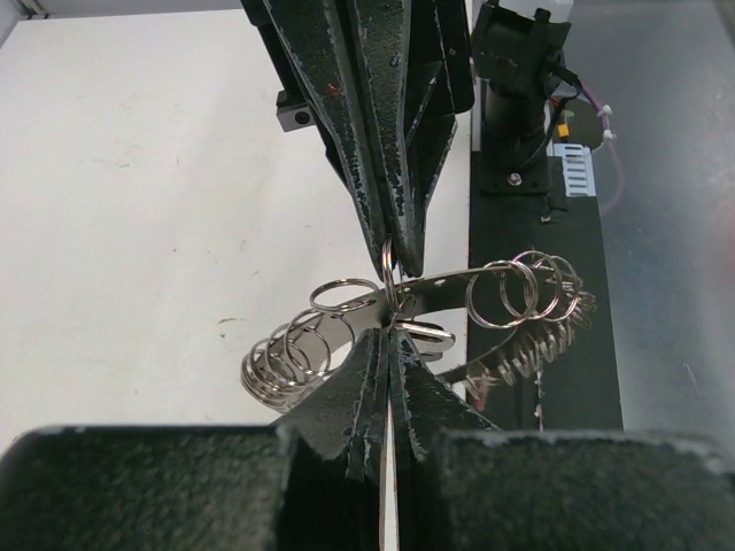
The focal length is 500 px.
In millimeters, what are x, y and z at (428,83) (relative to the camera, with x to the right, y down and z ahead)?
(19, -59, 153)

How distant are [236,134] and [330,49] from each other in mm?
483

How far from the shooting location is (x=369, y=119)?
12.6 cm

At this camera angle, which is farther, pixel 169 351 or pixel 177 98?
pixel 177 98

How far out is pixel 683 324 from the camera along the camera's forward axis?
1.385 feet

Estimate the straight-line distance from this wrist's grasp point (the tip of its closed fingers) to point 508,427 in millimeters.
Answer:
290

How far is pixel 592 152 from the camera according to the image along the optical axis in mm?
517

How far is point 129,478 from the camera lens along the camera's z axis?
33 millimetres

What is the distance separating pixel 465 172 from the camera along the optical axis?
51.8 centimetres

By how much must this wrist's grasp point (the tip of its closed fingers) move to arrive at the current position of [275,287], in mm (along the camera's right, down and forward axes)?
(-94, -8, 331)

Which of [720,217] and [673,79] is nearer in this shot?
[720,217]

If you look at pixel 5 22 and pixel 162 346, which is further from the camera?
pixel 5 22

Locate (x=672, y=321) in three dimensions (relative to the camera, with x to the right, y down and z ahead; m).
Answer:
(0.270, 0.041, 0.424)

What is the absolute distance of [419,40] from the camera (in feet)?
0.490

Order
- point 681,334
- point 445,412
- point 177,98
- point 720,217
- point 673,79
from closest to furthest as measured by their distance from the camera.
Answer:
1. point 445,412
2. point 681,334
3. point 720,217
4. point 673,79
5. point 177,98

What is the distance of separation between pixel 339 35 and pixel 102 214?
1.657 feet

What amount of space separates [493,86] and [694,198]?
23.1cm

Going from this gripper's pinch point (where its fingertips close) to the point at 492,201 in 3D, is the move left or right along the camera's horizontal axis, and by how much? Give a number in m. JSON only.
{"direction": "right", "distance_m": 0.119}

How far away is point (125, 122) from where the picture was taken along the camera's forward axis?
60.7cm

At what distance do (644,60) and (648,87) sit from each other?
0.044 meters

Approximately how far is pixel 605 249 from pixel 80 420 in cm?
50.0

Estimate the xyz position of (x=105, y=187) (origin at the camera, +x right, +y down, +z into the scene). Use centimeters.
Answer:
(-28.9, -9.7, 56.4)

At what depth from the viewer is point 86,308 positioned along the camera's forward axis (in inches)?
19.50

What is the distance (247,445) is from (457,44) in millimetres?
161

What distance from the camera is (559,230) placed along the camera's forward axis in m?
0.475

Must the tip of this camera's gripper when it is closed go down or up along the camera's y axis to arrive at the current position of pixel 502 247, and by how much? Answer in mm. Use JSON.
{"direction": "up", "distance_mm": 47}

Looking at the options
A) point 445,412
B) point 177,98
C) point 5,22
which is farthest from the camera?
point 5,22
